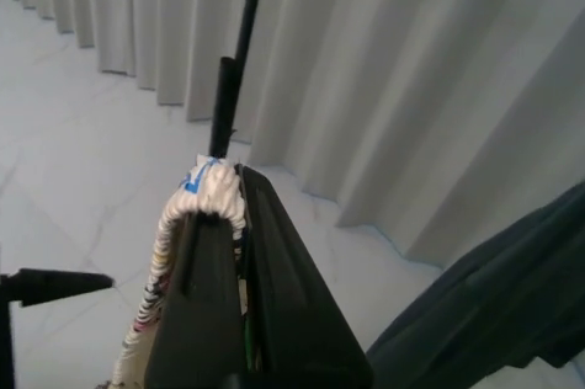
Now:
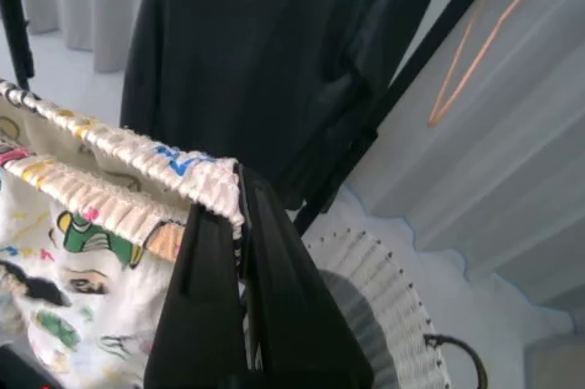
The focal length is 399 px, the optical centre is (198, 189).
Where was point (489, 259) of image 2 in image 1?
out of view
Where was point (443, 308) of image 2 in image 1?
out of view
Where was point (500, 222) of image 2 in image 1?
out of view
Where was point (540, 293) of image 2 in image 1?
out of view
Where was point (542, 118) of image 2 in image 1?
out of view
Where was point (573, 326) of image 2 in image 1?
out of view
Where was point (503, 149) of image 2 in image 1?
out of view
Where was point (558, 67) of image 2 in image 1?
out of view
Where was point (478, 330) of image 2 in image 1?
out of view
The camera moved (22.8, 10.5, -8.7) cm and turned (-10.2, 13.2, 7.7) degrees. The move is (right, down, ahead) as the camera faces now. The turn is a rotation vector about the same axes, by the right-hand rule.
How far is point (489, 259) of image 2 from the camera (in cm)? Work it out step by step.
In image 1: out of view, so can't triangulate
Estimated depth ≈ 129.9 cm
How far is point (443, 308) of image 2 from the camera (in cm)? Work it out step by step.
In image 1: out of view, so can't triangulate
Estimated depth ≈ 132.0 cm
